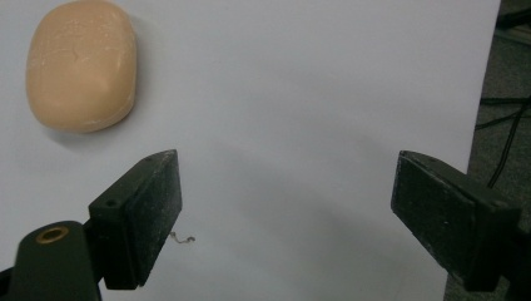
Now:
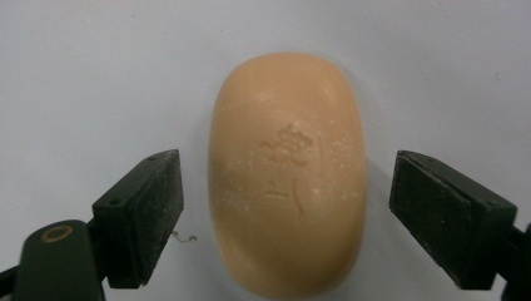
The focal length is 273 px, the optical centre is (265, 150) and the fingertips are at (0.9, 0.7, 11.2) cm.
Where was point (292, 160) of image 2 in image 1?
[74, 35]
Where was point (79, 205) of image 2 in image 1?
out of view
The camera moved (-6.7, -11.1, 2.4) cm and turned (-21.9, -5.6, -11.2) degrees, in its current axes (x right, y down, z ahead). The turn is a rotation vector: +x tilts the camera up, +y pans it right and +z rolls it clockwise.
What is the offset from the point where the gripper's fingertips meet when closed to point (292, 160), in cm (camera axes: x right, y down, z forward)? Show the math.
Match in image 1: (74, 35)
Lens distortion: small
Without the rotation = (74, 35) rotated by (21.9, 5.6, 11.2) degrees = (102, -152)
Disparity in y = -152 - 160 = -312 px
Pixels from centre = -152 - 150 = -302 px
Depth = (focal length · move down - pixels from centre · move ahead) / disparity = (273 · (-11.1) - (-302) · 2.4) / (-312) = (-3030.3 - (-724.8)) / (-312) = -2305.5 / (-312) = 7.4 cm
Right of the camera = (x - centre x) · depth / focal length = (292 - 265) · 7.4 / 273 = 0.7 cm
Down from the camera = (y - centre y) · depth / focal length = (160 - 150) · 7.4 / 273 = 0.3 cm
Offset = (right, down, depth) - fingertips = (0.7, 0.3, 7.4) - (0.9, 0.7, 11.2) = (-0.2, -0.4, -3.8) cm
Is that point where the fingertips would close? maybe
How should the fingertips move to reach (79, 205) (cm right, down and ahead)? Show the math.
Match in image 1: out of view, so can't triangulate
Depth ≈ 12.3 cm
Right of the camera = (x - centre x) · depth / focal length = (79 - 265) · 12.3 / 273 = -8.4 cm
Down from the camera = (y - centre y) · depth / focal length = (205 - 150) · 12.3 / 273 = 2.5 cm
Offset = (right, down, depth) - fingertips = (-8.4, 2.5, 12.3) - (0.9, 0.7, 11.2) = (-9.3, 1.8, 1.1) cm
Is that point where the fingertips would close? no
